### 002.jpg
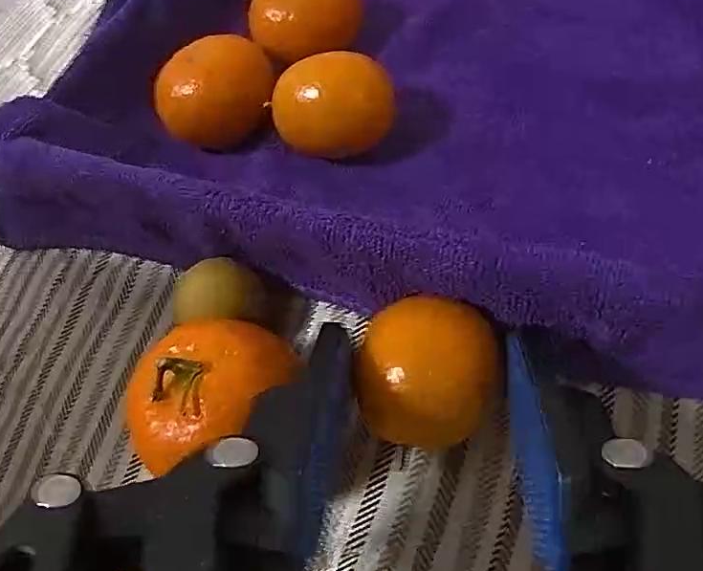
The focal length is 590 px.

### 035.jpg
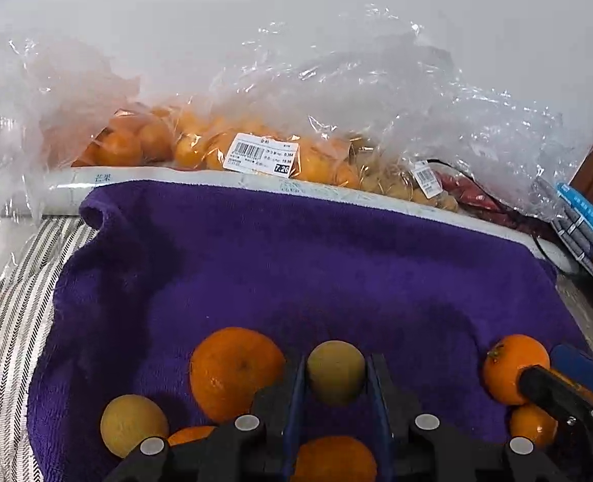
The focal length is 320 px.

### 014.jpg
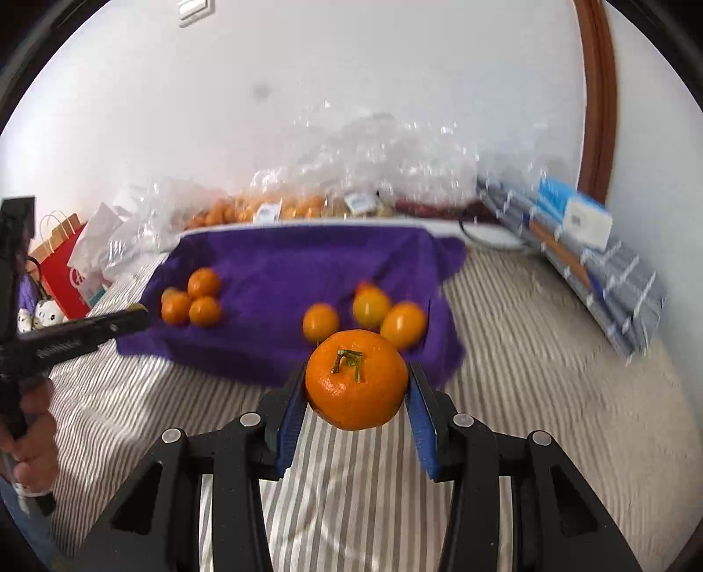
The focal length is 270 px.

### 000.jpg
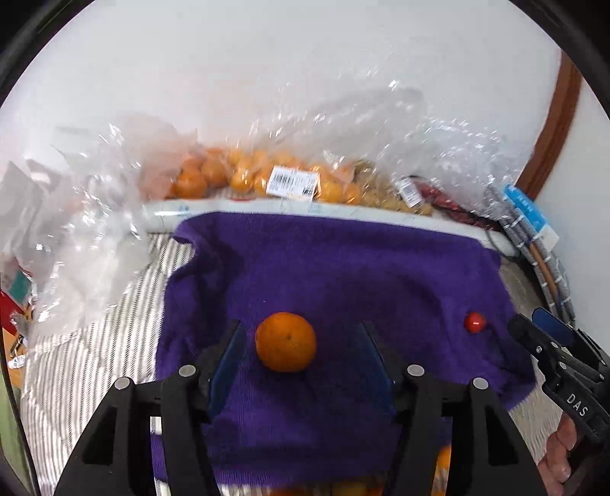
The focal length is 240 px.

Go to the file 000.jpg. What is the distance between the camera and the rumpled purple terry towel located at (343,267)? About 22.3cm.
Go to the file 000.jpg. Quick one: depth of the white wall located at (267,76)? 23.7cm.
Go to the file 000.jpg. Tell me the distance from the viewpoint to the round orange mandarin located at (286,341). 14.2cm from the camera.
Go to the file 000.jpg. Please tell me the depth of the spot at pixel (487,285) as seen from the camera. 21.8cm from the camera.
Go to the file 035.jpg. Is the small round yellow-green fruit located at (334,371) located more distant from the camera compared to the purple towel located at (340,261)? Nope
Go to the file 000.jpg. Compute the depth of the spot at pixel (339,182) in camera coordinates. Somewhere near 26.7cm.
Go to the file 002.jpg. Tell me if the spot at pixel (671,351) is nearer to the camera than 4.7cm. Nope
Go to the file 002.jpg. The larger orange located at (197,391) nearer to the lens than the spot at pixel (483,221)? Yep
